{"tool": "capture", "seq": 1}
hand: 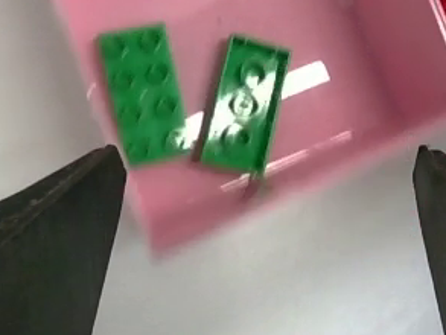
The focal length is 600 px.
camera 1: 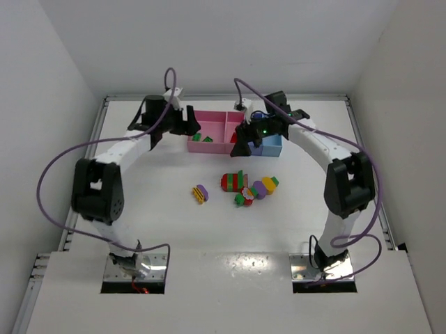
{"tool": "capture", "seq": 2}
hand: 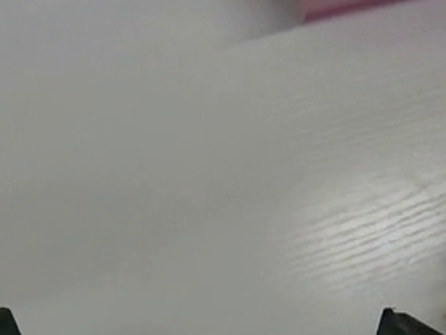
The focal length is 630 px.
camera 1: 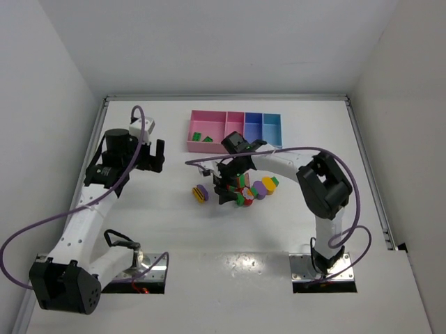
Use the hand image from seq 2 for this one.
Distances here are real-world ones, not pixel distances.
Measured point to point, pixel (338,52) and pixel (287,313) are 14.8 cm apart.
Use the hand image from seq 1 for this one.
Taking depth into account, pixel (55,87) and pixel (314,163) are 12.5 cm apart.
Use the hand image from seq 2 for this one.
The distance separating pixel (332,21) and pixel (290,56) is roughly 3.1 cm.
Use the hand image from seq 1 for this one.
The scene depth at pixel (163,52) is 28.1 cm.
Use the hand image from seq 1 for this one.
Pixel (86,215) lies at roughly 13.1 cm from the camera.
